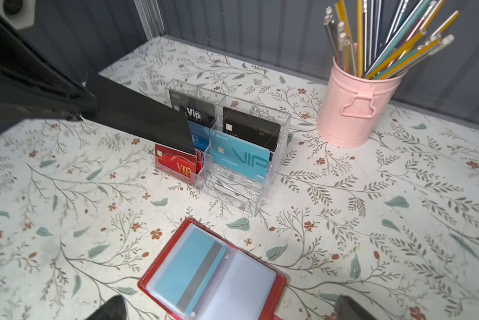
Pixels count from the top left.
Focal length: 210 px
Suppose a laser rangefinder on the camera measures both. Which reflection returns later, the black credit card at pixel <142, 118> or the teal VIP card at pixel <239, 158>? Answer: The teal VIP card
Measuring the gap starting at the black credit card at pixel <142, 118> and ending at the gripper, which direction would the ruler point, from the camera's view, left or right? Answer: Right
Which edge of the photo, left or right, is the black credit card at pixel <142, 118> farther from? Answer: Right
